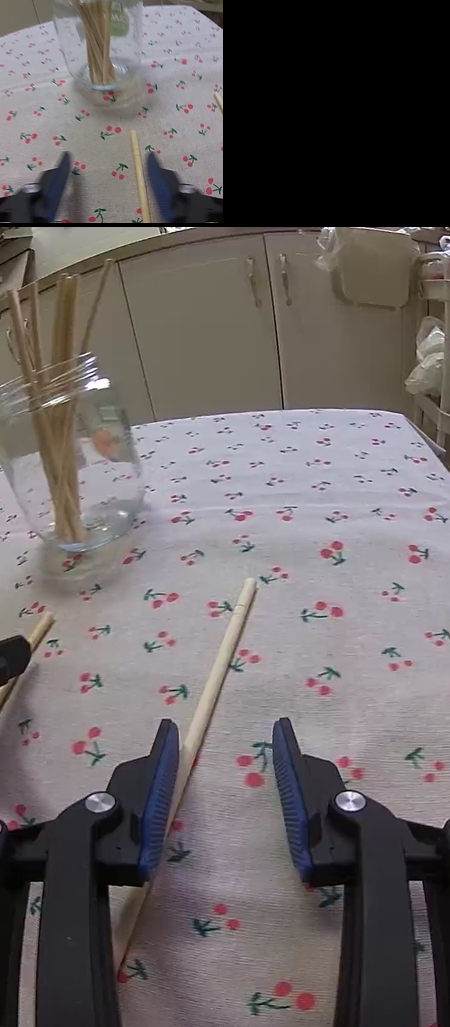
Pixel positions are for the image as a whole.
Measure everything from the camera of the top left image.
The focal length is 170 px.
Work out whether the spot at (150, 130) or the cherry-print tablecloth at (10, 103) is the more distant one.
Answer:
The cherry-print tablecloth at (10, 103)
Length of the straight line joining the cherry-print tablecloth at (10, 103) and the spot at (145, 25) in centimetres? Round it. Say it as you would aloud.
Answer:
Twenty-five centimetres
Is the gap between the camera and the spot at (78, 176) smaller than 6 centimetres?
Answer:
No
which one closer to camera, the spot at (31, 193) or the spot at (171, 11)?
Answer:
The spot at (31, 193)
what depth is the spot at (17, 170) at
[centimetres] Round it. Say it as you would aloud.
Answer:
Thirteen centimetres
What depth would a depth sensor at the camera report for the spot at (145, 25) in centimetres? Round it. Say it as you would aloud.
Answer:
Twenty-seven centimetres
